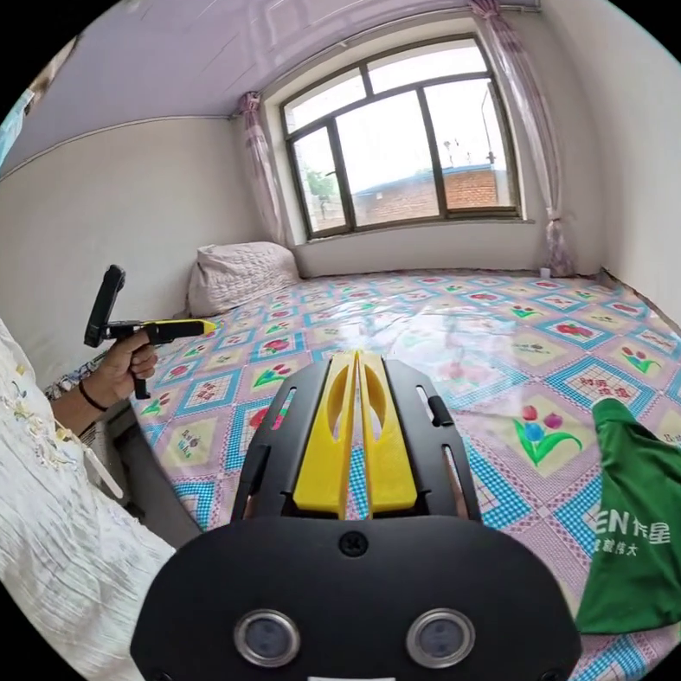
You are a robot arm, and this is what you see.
How far off is the spot at (x=269, y=372) from whoever took this picture?
A: 0.80 metres
B: 0.52 metres
A
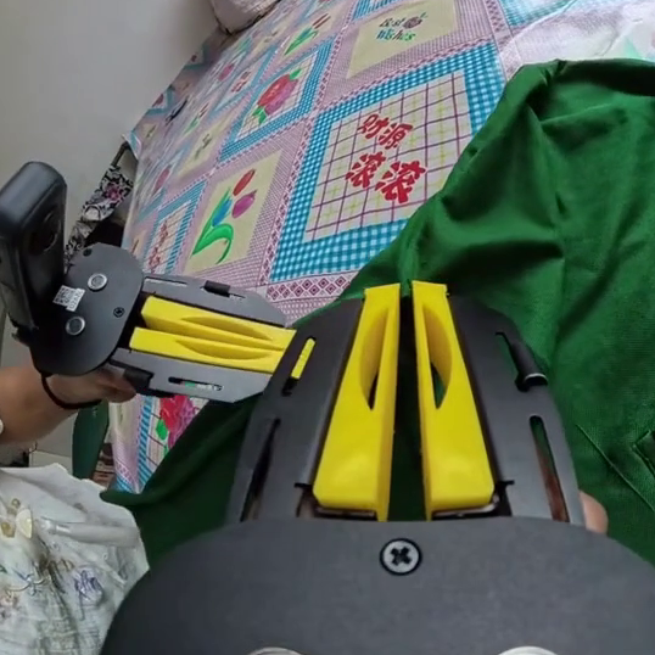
How far off is the spot at (x=163, y=110) from whoever took this picture?
A: 1.75 metres
B: 0.80 metres
C: 3.82 metres
D: 8.34 metres
A
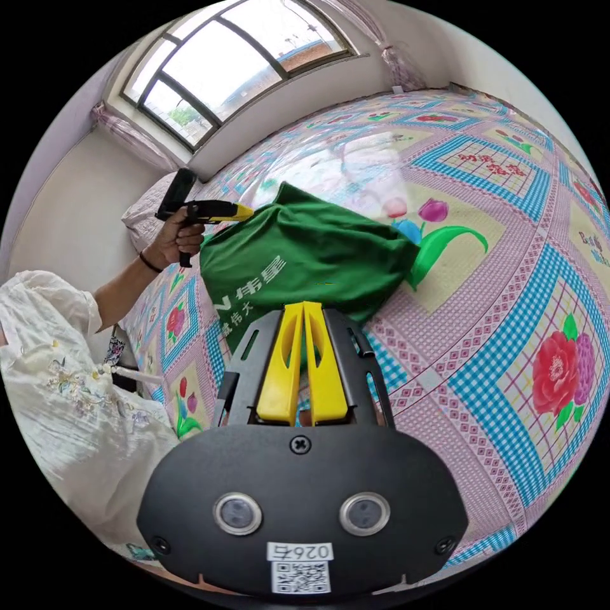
How far off is the spot at (x=277, y=156) from whoever took this picture?
A: 0.41 metres
B: 0.67 metres
C: 1.09 metres
D: 1.79 metres
B
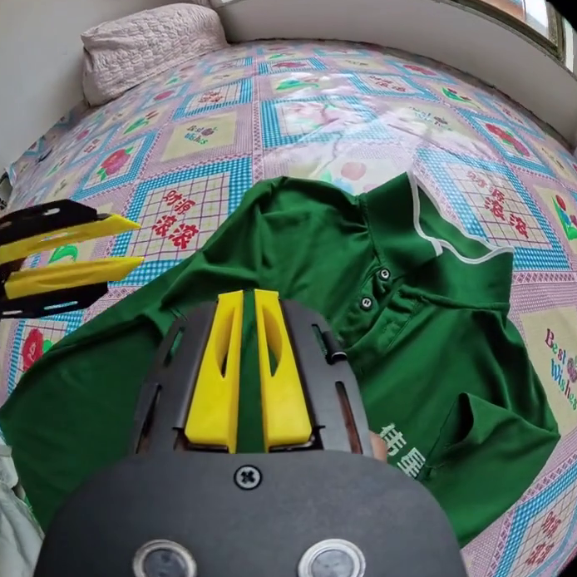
How far off is the spot at (x=396, y=375) from whoever took this picture?
A: 0.82 metres
B: 0.41 metres
C: 1.68 metres
D: 0.20 metres
D
